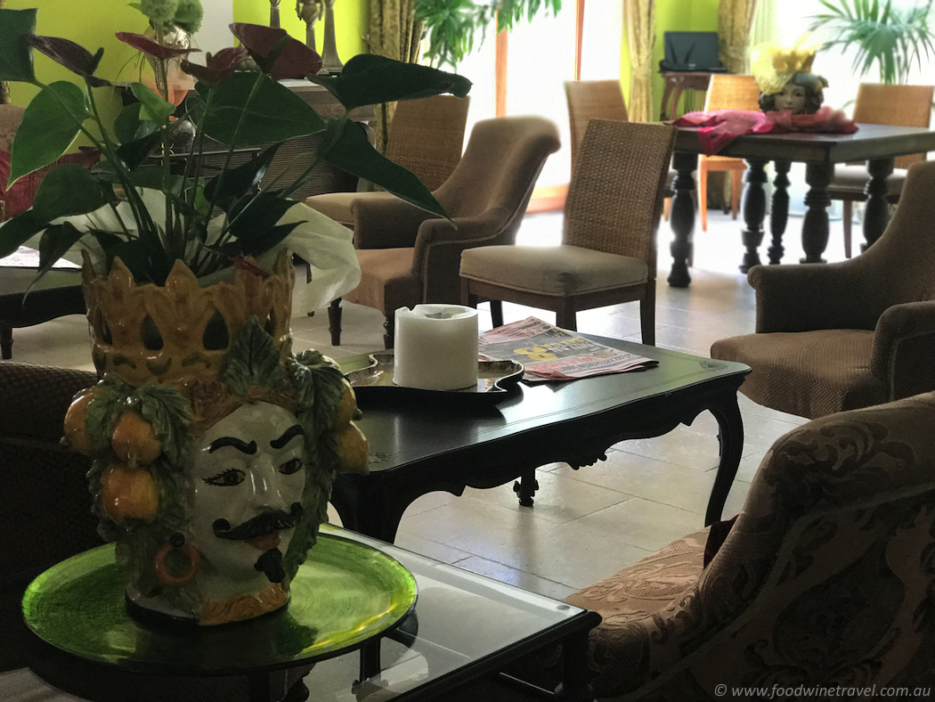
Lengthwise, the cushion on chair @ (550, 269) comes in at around 0.52m.
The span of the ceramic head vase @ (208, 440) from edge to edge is 0.31m.
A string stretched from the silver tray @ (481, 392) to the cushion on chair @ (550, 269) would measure 1.86m.
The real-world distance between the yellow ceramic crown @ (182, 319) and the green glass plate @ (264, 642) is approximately 0.37m.
